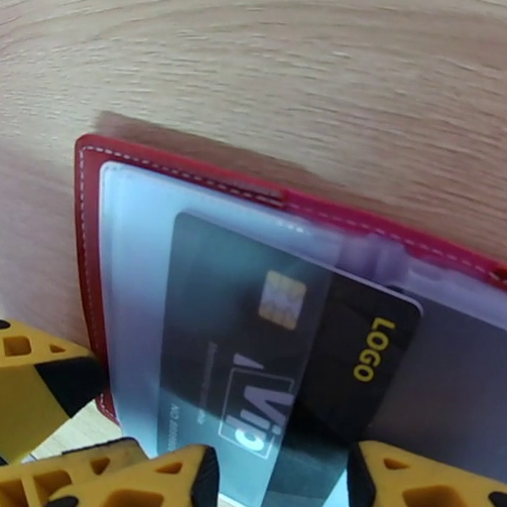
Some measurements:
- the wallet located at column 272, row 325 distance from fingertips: 0.03m.
